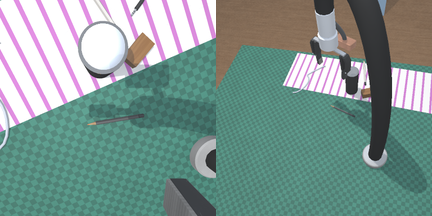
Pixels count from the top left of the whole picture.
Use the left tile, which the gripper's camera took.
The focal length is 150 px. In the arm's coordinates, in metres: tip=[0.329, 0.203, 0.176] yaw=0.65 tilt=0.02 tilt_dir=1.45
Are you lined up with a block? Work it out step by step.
Block: pixel (139, 50)
Where the gripper would land: (90, 112)
Gap right in the image ≈ 0.084 m
Gap up in the image ≈ 0.120 m
Image right, in the arm's axes = (cos(yaw), sin(yaw)) = (cos(0.65), sin(0.65)) = (0.796, 0.605)
Image up, in the arm's axes = (-sin(yaw), cos(yaw)) = (-0.605, 0.796)
Move = gap right × image right + gap up × image up = 0.084 × (0.796, 0.605) + 0.120 × (-0.605, 0.796) = (-0.006, 0.146) m
New position = tip + move = (0.329, 0.203) + (-0.006, 0.146) = (0.323, 0.349) m
Length of the move = √((-0.006)² + 0.146²) = 0.146 m
Lined up (within 0.02 m)? 0.146 ≥ 0.02, so no
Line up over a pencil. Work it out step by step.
Pencil: pixel (118, 119)
Where the gripper would land: (90, 112)
Gap right in the image ≈ 0.058 m
Gap up in the image ≈ -0.010 m
Image right, in the arm's axes = (cos(yaw), sin(yaw)) = (cos(0.65), sin(0.65)) = (0.796, 0.605)
Image up, in the arm's axes = (-sin(yaw), cos(yaw)) = (-0.605, 0.796)
Move = gap right × image right + gap up × image up = 0.058 × (0.796, 0.605) + (-0.010) × (-0.605, 0.796) = (0.052, 0.027) m
New position = tip + move = (0.329, 0.203) + (0.052, 0.027) = (0.381, 0.230) m
Length of the move = √(0.052² + 0.027²) = 0.059 m
Lined up already (within 0.02 m)? 0.059 ≥ 0.02, so no
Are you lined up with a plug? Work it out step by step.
Plug: pixel (138, 6)
Where the gripper would land: (90, 112)
Gap right in the image ≈ 0.081 m
Gap up in the image ≈ 0.199 m
Image right, in the arm's axes = (cos(yaw), sin(yaw)) = (cos(0.65), sin(0.65)) = (0.796, 0.605)
Image up, in the arm's axes = (-sin(yaw), cos(yaw)) = (-0.605, 0.796)
Move = gap right × image right + gap up × image up = 0.081 × (0.796, 0.605) + 0.199 × (-0.605, 0.796) = (-0.056, 0.207) m
New position = tip + move = (0.329, 0.203) + (-0.056, 0.207) = (0.273, 0.410) m
Length of the move = √((-0.056)² + 0.207²) = 0.214 m
Lined up (within 0.02 m)? 0.214 ≥ 0.02, so no
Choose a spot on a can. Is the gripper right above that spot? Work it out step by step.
Can: pixel (103, 49)
Where the gripper would land: (90, 112)
Gap right in the image ≈ 0.016 m
Gap up in the image ≈ 0.095 m
Image right, in the arm's axes = (cos(yaw), sin(yaw)) = (cos(0.65), sin(0.65)) = (0.796, 0.605)
Image up, in the arm's axes = (-sin(yaw), cos(yaw)) = (-0.605, 0.796)
Move = gap right × image right + gap up × image up = 0.016 × (0.796, 0.605) + 0.095 × (-0.605, 0.796) = (-0.045, 0.085) m
New position = tip + move = (0.329, 0.203) + (-0.045, 0.085) = (0.284, 0.288) m
Length of the move = √((-0.045)² + 0.085²) = 0.096 m
Lined up (within 0.02 m)? 0.096 ≥ 0.02, so no
